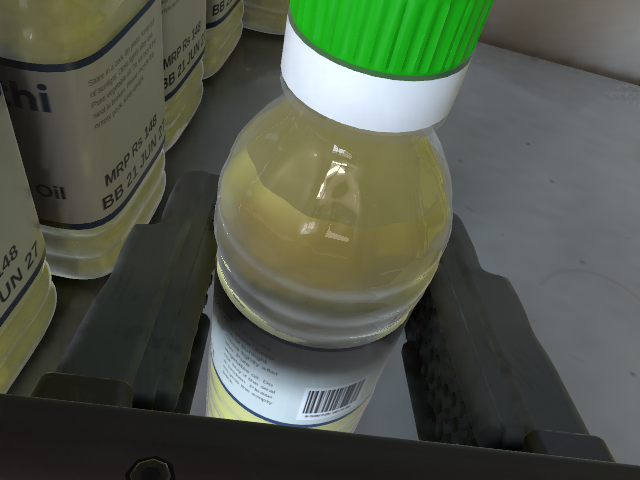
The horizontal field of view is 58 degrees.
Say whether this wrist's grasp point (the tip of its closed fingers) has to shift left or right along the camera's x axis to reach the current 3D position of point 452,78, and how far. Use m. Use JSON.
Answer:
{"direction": "right", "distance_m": 0.021}

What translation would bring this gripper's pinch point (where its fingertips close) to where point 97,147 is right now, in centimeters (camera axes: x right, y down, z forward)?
(-6.9, -2.8, 2.9)

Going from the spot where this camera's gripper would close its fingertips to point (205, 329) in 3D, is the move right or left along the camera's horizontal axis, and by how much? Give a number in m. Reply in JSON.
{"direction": "left", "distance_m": 0.024}

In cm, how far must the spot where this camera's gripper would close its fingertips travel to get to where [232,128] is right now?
17.6

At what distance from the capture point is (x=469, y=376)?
0.097m

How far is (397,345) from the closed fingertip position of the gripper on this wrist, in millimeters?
101

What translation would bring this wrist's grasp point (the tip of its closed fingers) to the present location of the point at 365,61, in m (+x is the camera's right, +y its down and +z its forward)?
(0.008, -0.024, -0.074)

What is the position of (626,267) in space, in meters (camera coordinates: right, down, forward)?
(0.155, 0.014, 0.292)

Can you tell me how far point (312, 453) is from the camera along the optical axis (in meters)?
0.064

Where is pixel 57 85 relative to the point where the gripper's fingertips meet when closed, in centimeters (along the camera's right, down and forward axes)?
(-7.1, -4.2, 0.7)

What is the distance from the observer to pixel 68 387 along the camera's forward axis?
7.6 cm

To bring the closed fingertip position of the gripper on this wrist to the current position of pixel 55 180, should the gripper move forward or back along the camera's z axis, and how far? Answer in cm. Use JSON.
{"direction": "forward", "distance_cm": 3.2}

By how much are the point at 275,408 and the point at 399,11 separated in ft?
0.319

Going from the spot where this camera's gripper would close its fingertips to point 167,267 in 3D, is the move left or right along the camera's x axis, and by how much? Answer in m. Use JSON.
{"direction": "left", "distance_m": 0.026}

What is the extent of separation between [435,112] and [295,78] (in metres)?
0.022

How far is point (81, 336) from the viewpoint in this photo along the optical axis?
0.284ft

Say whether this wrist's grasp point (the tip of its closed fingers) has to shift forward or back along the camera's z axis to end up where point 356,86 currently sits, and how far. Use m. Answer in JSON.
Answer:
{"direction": "back", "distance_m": 0.071}

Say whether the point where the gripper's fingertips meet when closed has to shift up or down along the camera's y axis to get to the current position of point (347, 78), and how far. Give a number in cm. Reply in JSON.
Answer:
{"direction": "up", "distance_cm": 2.2}

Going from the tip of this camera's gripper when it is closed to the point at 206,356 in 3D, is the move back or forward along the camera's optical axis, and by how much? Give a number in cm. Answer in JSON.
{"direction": "forward", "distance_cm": 6.7}
